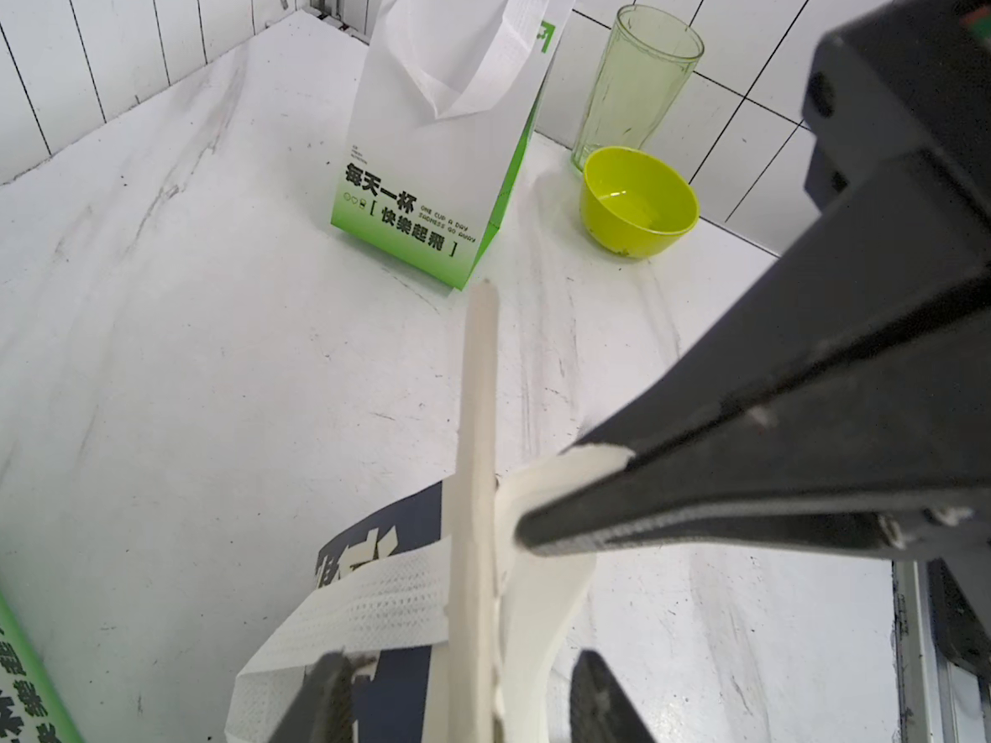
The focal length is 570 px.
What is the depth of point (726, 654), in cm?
34.8
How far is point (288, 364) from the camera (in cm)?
38.6
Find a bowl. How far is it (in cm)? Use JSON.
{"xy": [637, 191], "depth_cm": 56.1}
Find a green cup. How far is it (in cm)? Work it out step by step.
Pixel: (648, 58)
Endpoints: (596, 82), (669, 106)
Size in pixels = sqrt((669 - 596)^2 + (106 - 82)^2) = 77 px
Physical size ≈ 6.9 cm
Depth = focal length * physical size / size in pixels = 570 * 6.9 / 77 = 51.1 cm
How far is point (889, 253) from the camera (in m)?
0.079
